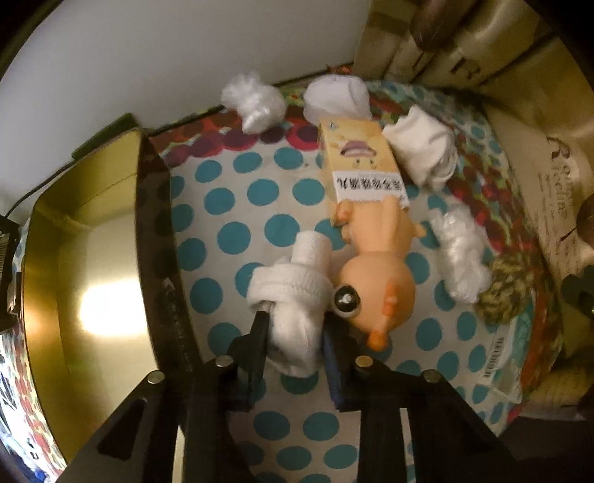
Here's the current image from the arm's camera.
Input: From the camera's viewpoint, is pixel 264,150 closer in than pixel 248,246? Answer yes or no.
Output: no
Input: From the camera's viewpoint, is pixel 281,423 closer in than pixel 398,77? Answer yes or no.
Output: yes
Input: From the camera's viewpoint, is pixel 148,327 closer in than pixel 128,268? Answer yes or no.
Output: yes
